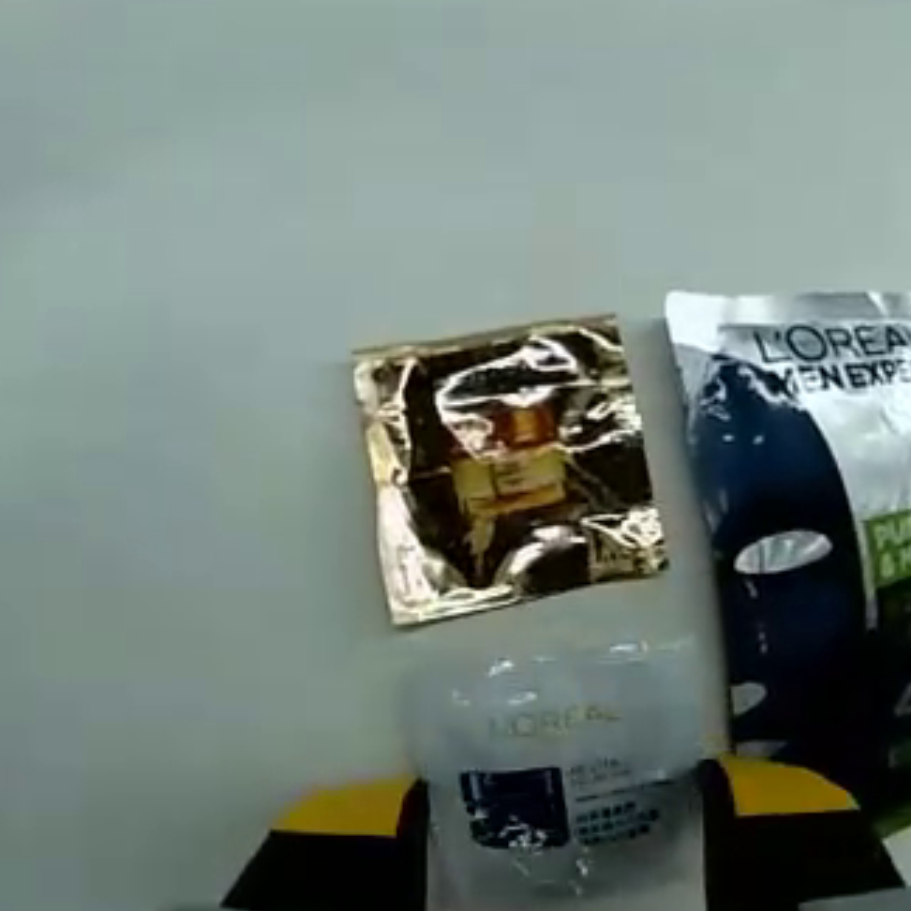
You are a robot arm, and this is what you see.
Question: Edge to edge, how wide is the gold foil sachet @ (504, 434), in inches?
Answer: About 2.4in, judging by the image.

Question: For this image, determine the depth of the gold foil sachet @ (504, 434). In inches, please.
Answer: Somewhere near 5.3in.

